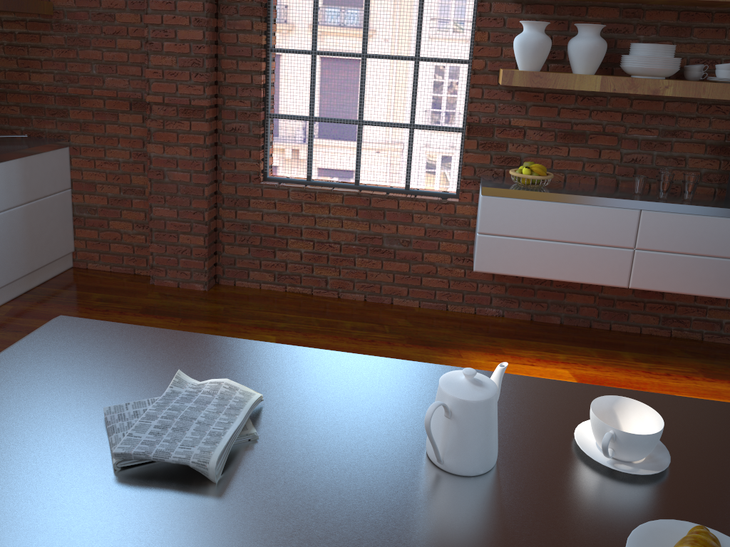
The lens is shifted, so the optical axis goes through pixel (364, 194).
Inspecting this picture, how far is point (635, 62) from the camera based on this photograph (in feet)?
10.2

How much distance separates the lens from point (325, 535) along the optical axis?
33.6 inches

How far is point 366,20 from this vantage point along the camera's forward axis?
362cm

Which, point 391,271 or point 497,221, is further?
point 391,271

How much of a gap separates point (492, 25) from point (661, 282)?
1.64 m

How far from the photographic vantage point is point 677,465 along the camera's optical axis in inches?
41.2

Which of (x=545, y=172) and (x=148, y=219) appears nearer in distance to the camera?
(x=545, y=172)

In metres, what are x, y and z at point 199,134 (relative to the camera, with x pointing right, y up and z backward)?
(-0.99, 0.36, -3.74)

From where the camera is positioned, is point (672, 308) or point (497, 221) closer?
point (497, 221)

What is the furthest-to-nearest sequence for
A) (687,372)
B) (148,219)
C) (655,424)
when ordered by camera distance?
(148,219), (687,372), (655,424)

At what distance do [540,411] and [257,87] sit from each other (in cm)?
295

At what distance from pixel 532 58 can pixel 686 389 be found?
181cm

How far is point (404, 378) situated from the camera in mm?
1272

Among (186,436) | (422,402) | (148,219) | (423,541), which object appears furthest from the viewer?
(148,219)

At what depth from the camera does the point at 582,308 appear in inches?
146

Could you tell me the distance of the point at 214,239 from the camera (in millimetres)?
3990

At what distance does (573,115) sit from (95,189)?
3.00 metres

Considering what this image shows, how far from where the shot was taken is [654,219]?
322 cm

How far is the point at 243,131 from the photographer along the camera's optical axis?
12.5 ft

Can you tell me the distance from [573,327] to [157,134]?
108 inches

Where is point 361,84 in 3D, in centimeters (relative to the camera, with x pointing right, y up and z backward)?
(-2, 66, -373)

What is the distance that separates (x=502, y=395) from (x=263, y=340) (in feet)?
7.54

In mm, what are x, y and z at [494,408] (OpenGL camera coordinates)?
(204, -338, -991)
